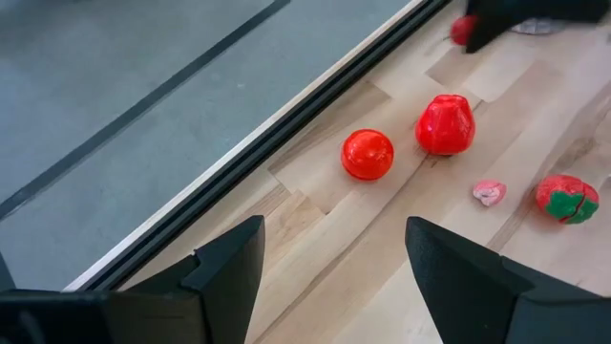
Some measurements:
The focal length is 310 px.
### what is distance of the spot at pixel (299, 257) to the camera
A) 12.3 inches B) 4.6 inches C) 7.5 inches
A)

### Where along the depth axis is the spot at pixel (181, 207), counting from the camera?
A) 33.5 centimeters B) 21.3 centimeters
A)

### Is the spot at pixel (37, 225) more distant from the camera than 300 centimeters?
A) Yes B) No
B)

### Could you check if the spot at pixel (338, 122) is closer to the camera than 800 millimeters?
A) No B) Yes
B)

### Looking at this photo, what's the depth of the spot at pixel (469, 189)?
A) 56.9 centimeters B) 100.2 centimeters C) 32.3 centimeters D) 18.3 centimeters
C)

